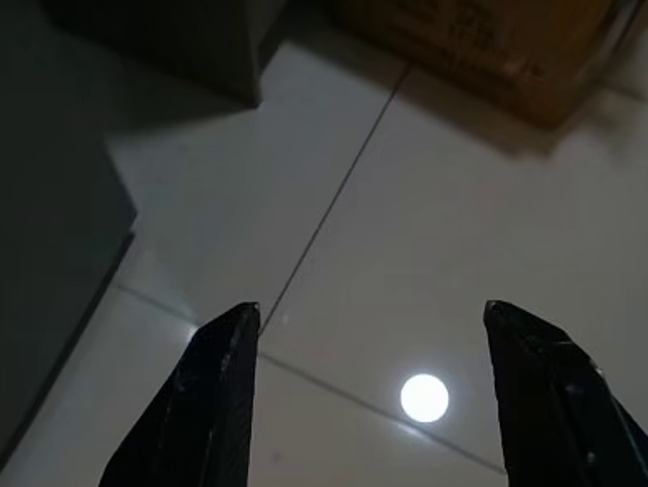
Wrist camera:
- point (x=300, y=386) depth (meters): 0.762
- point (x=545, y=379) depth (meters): 0.085
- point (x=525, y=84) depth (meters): 0.855
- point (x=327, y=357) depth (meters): 0.776
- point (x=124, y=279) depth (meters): 0.811
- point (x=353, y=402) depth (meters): 0.754
